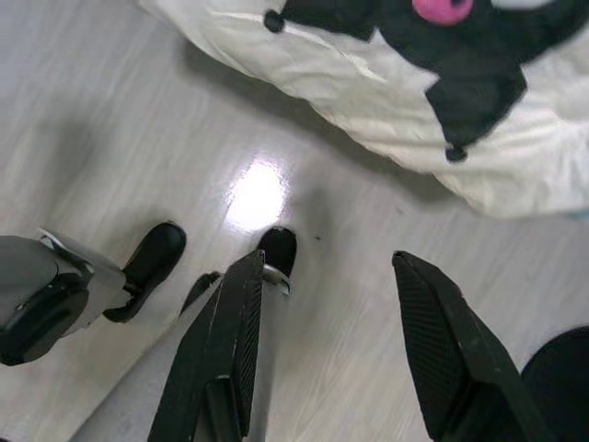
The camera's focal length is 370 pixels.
**At what distance from the camera does the point at (x=230, y=416) appear, in inches?**
About 2.8 inches

**At what distance from the camera does the point at (x=511, y=411) appear, in inches?**
About 2.4 inches

**At what distance from the camera does the point at (x=84, y=238) appear, in inches?**
About 25.1 inches

**At what distance from the camera does the point at (x=197, y=324) appear, in inches?**
About 3.1 inches

**At what distance from the camera does the point at (x=52, y=338) appear, in inches?**
About 13.1 inches

**At what distance from the camera does the point at (x=223, y=107) appear, in inches?**
About 24.8 inches

